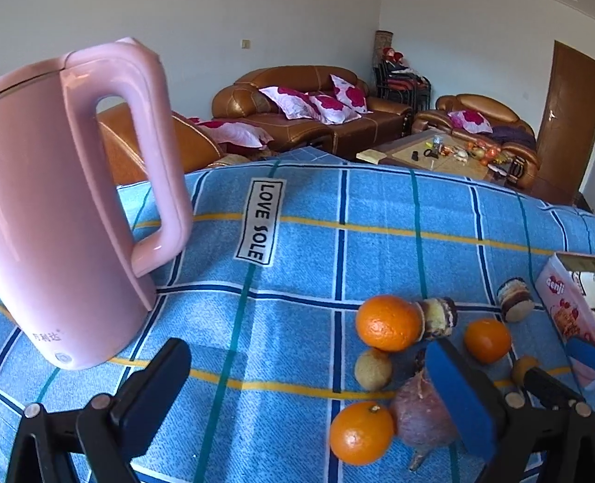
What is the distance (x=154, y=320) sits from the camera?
21.4cm

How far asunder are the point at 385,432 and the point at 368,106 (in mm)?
3352

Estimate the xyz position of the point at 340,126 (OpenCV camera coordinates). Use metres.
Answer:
(0.339, -0.934, 2.160)

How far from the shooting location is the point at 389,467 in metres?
0.123

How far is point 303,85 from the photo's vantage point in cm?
242.3

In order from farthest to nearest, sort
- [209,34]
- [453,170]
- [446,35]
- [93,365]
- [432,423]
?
[446,35]
[209,34]
[453,170]
[93,365]
[432,423]

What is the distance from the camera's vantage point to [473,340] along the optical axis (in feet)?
0.585

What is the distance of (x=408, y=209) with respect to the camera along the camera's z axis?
0.280m

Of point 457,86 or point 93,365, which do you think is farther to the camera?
point 457,86

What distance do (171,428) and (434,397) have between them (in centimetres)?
15.4

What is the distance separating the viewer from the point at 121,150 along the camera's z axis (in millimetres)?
793

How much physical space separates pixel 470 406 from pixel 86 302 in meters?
0.219

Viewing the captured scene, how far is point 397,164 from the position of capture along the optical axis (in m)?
1.358

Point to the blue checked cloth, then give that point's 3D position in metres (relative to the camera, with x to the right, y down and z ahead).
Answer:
[296,238], at (-0.001, -0.003, 0.263)

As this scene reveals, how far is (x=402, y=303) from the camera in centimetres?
18.3

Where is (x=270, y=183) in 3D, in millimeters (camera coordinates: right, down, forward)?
(-28, -61, 292)

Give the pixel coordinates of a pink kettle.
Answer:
[49, 220]

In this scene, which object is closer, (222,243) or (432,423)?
(432,423)
